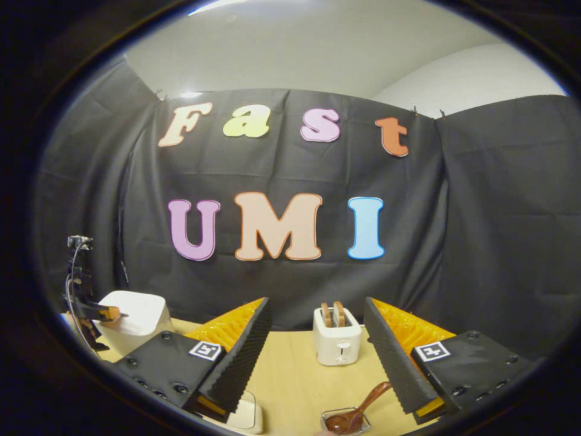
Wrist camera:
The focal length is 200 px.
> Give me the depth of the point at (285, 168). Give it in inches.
33.3 inches
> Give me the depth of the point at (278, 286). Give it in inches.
31.3 inches
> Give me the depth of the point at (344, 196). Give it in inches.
33.4 inches
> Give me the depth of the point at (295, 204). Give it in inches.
32.5 inches
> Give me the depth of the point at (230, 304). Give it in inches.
30.7 inches
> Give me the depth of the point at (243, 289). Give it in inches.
31.0 inches
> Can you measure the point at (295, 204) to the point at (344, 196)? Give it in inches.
9.0 inches
